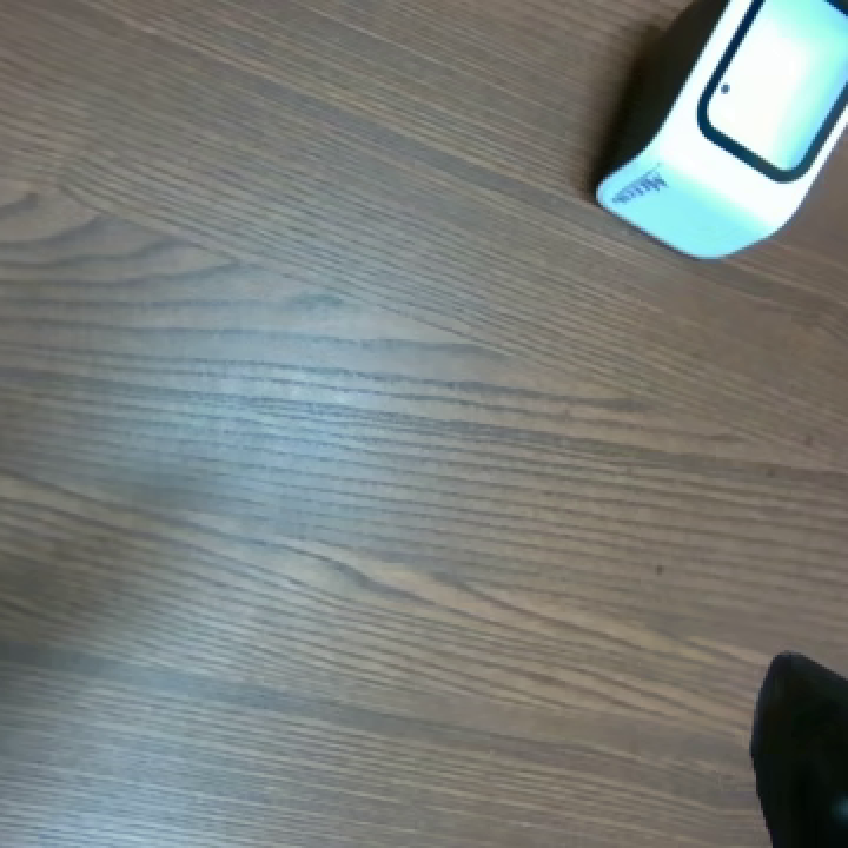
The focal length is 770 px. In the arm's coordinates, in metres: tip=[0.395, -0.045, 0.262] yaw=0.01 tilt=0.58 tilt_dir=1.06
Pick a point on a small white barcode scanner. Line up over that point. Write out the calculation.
Small white barcode scanner: pixel (759, 69)
Going straight down, the gripper lands at: (159, 516)
Offset right in the picture ≈ 0.269 m
Offset up in the picture ≈ 0.216 m
Picture right, in the arm's axes = (cos(yaw), sin(yaw)) = (cos(0.01), sin(0.01)) = (1.000, 0.010)
Picture up, in the arm's axes = (-sin(yaw), cos(yaw)) = (-0.010, 1.000)
Move = offset right · picture right + offset up · picture up = 0.269 · (1.000, 0.010) + 0.216 · (-0.010, 1.000) = (0.267, 0.219) m
Goal = tip + move = (0.395, -0.045) + (0.267, 0.219) = (0.662, 0.174) m
Length of the move = √(0.267² + 0.219²) = 0.345 m
Lined up before moving (within 0.02 m)? 0.345 ≥ 0.02, so no
